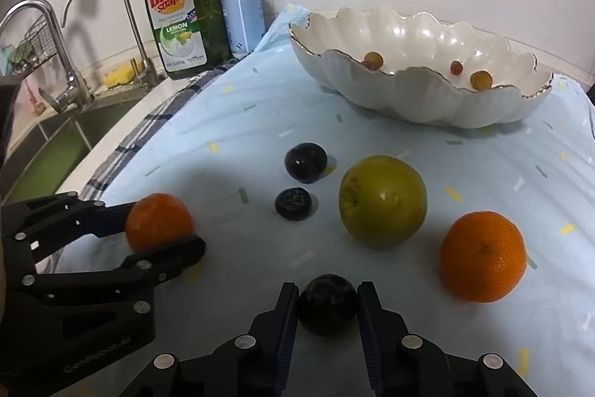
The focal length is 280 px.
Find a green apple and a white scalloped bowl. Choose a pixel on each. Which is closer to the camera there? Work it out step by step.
Green apple: at (381, 195), depth ≈ 12.7 cm
White scalloped bowl: at (416, 86), depth ≈ 16.1 cm
Depths: 12.7 < 16.1
Answer: green apple
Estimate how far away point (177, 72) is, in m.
0.345
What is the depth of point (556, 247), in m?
0.140
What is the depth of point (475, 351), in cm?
11.1
